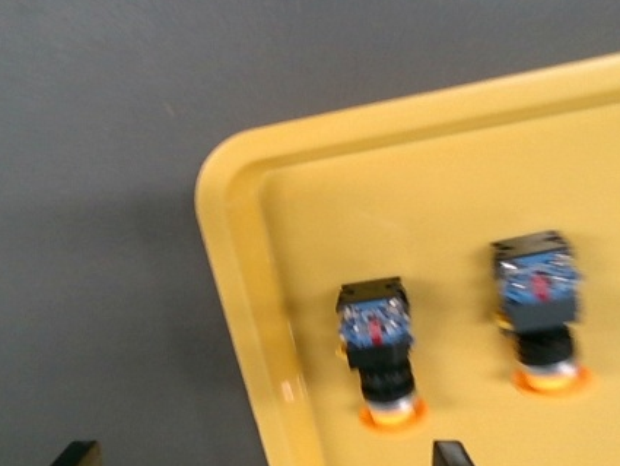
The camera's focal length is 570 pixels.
Question: The spot at [10, 431] and the spot at [301, 266]: which one is nearer to the camera?
Answer: The spot at [301, 266] is nearer the lens.

Question: Find which of the spot at [222, 178] and the spot at [327, 403] lies farther from the camera.
Answer: The spot at [327, 403], by depth.

Question: Give an estimate of the distance between the spot at [358, 218] and the spot at [307, 78]. In cm, please.
Answer: I'd say 7.5 centimeters.

Question: How far is the spot at [222, 178] from the spot at [301, 266]? In cm, please.
Answer: It's about 7.0 centimeters.

